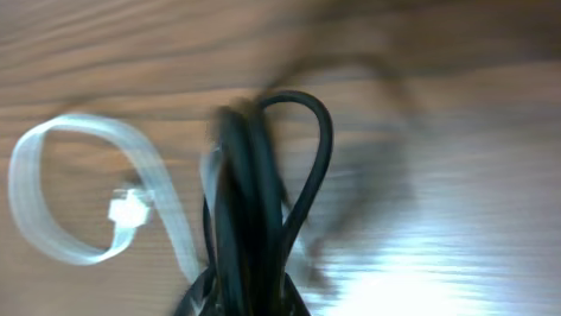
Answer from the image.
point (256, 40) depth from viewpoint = 0.177 m
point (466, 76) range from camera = 0.148 m
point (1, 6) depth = 0.238 m
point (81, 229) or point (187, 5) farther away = point (81, 229)
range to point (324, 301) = 0.184 m
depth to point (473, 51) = 0.146 m
